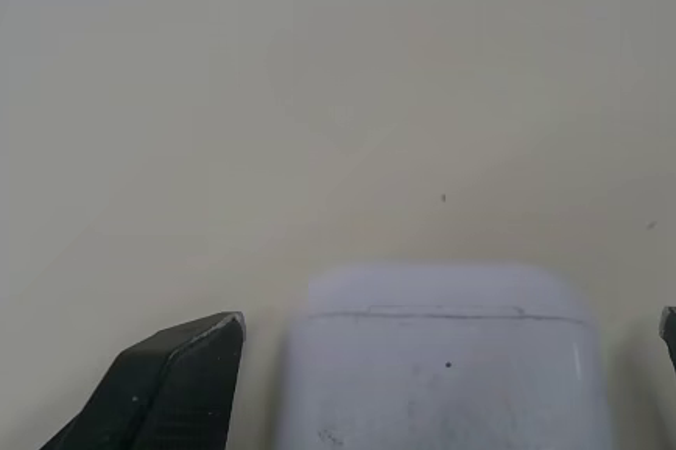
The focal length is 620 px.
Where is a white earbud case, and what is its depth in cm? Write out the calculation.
Pixel: (441, 399)
Opposite edges: (279, 402), (606, 402)
Size in pixels = 606 - 279 = 327 px
Real size ≈ 4.8 cm
Distance from the camera = focal length × real size / size in pixels = 620 × 4.8 / 327 = 9.1 cm
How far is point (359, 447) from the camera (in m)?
0.082
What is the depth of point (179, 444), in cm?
7.3
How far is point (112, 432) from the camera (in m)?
0.063
